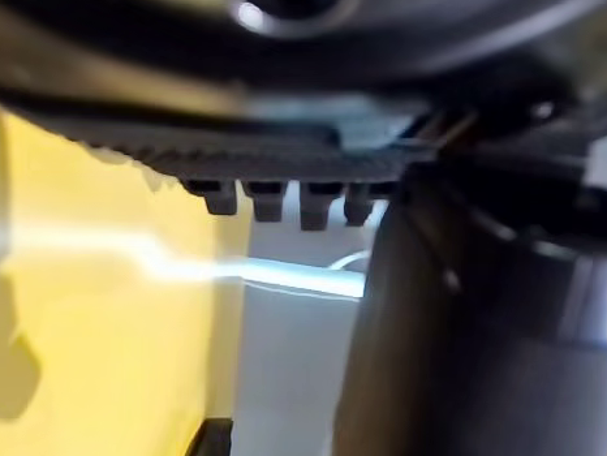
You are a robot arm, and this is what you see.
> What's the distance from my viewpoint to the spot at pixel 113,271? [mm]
About 185 millimetres
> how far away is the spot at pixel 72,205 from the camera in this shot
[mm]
About 147 millimetres
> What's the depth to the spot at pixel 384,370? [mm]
About 60 millimetres
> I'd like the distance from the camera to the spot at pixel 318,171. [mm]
About 76 millimetres
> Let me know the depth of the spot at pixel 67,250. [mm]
About 148 millimetres
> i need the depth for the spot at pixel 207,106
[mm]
About 52 millimetres
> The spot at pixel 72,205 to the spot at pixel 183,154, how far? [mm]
About 105 millimetres
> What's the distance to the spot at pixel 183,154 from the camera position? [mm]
About 66 millimetres
